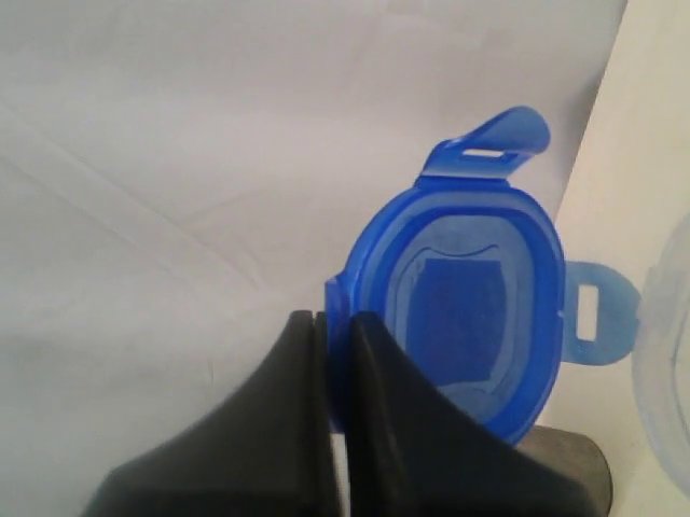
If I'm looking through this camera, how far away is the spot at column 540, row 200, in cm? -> 45.8 centimeters.
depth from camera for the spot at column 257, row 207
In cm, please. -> 42.1 centimeters.
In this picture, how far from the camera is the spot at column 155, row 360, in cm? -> 43.3 centimeters.
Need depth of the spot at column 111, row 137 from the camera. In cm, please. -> 39.4 centimeters.
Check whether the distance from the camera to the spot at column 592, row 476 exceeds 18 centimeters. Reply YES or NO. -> YES.
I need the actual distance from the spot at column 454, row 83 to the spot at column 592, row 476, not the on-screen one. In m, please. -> 0.299 meters.
